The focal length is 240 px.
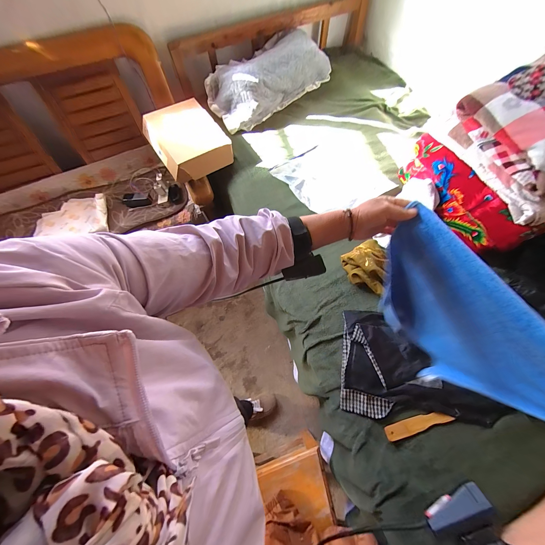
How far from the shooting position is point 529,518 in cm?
23.9

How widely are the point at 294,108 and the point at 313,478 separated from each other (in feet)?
5.029

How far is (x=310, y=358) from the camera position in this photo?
0.784 metres

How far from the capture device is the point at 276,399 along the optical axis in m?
1.134

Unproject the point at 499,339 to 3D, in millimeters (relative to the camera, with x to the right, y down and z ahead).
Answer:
(339, 101, 355)

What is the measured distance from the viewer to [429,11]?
3.200ft

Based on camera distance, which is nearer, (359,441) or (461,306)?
(461,306)

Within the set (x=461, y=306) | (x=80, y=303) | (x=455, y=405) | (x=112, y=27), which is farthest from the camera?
(x=112, y=27)

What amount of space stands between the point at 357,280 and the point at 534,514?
0.606 meters

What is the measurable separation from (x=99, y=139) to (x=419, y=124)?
4.956 feet

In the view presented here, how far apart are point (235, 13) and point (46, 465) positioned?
150.9 centimetres

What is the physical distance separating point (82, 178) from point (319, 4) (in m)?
1.380

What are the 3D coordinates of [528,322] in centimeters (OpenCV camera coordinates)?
(32.4, 6.4, 30.2)

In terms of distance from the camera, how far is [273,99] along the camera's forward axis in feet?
3.610

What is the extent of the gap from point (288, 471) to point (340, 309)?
581mm

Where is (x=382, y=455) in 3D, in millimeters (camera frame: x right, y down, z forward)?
(293, 491, 637)

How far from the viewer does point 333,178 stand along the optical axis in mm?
1025

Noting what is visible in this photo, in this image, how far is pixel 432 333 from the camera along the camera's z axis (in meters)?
0.545

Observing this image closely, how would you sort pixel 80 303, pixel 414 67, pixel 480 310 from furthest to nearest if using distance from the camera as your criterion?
pixel 414 67, pixel 480 310, pixel 80 303

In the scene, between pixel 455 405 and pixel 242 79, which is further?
pixel 242 79

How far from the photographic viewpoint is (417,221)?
1.237ft

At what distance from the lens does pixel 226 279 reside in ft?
1.044

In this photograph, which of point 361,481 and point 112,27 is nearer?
point 361,481
